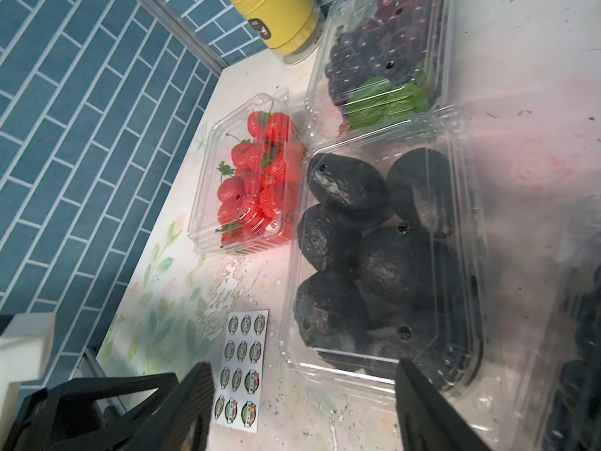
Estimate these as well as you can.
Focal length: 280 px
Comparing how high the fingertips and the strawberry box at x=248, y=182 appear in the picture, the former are lower.
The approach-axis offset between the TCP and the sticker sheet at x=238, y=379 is 15.6 centimeters.
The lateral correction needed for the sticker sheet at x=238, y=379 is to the left.
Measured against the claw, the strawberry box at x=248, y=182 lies left.
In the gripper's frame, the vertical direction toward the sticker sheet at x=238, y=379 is down.
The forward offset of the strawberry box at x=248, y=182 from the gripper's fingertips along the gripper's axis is 27.2 centimeters.
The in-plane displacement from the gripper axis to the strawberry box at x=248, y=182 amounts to 6.2 centimeters to the left and 4.2 centimeters down.
